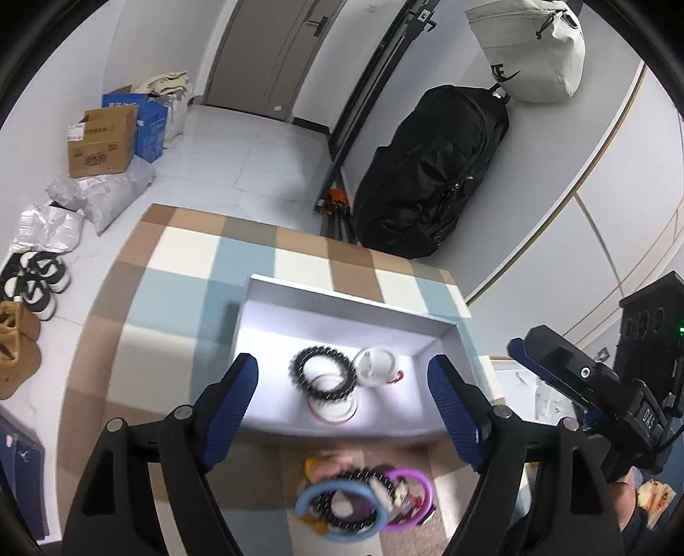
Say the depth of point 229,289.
It's roughly 22.3 cm from the lens.
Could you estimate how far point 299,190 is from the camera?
Roughly 125.9 cm.
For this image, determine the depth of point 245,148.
It's 136.0 cm away.
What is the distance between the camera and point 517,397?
Approximately 96.2 cm.
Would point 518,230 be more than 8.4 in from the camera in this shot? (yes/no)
yes
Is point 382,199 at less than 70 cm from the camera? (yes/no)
yes
